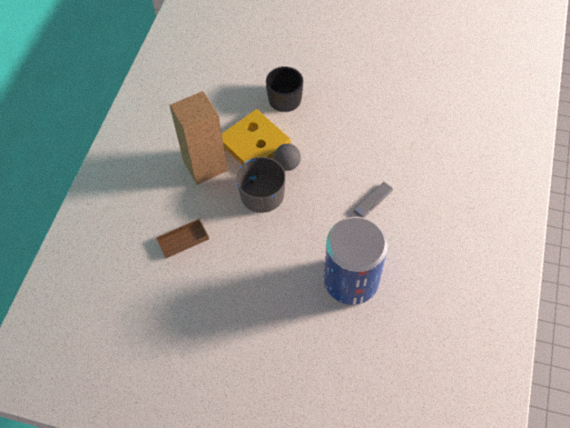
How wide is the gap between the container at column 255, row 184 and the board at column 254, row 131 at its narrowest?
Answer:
Around 0.6 cm
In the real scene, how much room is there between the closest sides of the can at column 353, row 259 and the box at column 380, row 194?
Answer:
Around 5.8 cm
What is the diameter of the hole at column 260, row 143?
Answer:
Around 1.6 cm
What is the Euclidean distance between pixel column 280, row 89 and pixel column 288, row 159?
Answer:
Around 15.2 cm
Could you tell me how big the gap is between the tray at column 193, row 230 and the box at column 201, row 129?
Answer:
Around 6.1 cm
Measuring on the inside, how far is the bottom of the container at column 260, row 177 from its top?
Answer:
Around 3.8 cm
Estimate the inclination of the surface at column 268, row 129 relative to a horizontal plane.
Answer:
Around 0°
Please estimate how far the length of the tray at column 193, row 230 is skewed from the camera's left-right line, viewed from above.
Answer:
Around 27°
